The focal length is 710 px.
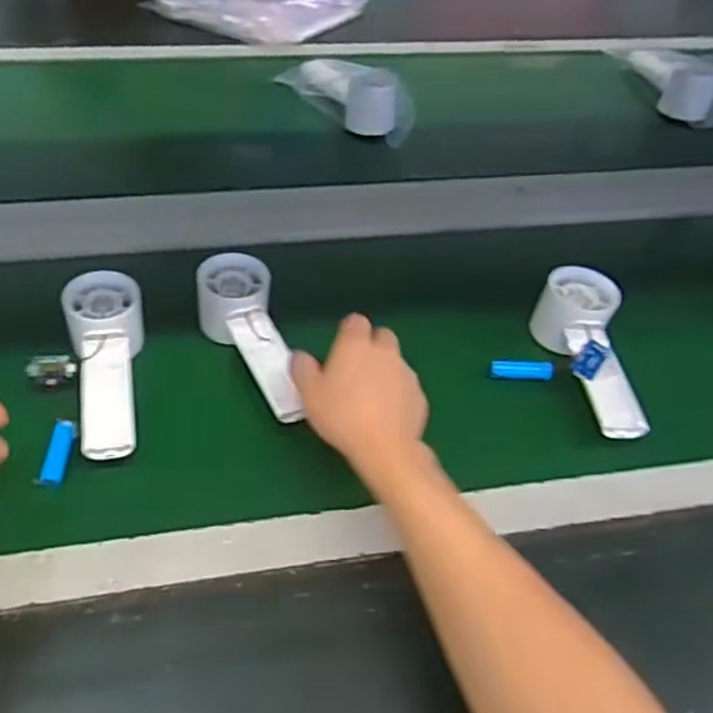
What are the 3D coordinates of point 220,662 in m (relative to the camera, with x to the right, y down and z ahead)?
(-0.082, 0.183, 0.416)

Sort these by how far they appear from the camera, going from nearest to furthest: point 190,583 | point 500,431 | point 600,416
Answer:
1. point 190,583
2. point 600,416
3. point 500,431

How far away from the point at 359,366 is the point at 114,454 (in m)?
0.180

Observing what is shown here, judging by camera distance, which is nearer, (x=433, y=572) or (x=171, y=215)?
(x=433, y=572)

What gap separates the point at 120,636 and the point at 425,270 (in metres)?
0.470

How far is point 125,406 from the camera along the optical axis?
500 mm

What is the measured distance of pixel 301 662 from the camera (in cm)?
42.2

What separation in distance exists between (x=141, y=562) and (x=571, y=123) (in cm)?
87.3

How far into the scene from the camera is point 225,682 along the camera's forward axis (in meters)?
0.410

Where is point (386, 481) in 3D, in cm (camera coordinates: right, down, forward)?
(1.7, 7.5, 43.2)

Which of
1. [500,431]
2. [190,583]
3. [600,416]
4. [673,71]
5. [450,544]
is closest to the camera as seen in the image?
[450,544]

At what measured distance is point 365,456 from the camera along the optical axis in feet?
1.459

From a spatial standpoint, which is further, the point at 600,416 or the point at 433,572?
the point at 600,416

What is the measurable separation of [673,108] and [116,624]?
92.9 cm

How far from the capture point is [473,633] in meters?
0.370

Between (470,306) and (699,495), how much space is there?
26.9cm

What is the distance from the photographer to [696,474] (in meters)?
0.544

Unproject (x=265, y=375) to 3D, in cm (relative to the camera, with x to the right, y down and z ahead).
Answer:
(-7.1, 1.5, 54.1)

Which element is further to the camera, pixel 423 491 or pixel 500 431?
pixel 500 431

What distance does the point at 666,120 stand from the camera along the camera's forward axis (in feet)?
3.271

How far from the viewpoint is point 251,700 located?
0.406 meters

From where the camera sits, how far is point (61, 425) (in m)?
0.503

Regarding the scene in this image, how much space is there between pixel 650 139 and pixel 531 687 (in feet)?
2.831
